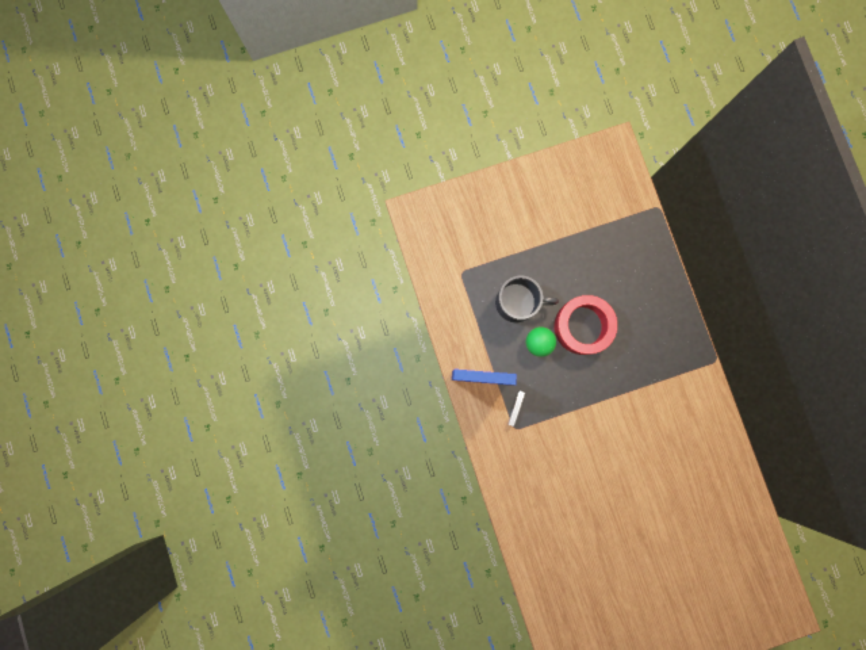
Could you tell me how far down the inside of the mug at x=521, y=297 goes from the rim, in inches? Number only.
2.9
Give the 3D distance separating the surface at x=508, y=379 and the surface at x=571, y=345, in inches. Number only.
6.9
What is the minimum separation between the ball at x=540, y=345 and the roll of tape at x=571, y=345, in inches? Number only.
0.3
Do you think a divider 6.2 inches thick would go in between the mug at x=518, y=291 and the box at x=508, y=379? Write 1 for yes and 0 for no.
0
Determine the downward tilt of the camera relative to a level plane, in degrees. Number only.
85
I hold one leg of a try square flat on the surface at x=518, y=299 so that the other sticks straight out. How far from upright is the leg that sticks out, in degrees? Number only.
0
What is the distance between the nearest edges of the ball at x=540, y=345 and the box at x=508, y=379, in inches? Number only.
2.3
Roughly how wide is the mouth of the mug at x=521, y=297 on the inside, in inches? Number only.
2.8
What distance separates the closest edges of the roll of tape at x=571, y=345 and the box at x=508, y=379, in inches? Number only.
4.7
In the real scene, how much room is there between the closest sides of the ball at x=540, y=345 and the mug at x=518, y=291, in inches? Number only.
0.9
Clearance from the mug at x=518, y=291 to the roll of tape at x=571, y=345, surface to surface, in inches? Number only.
0.5
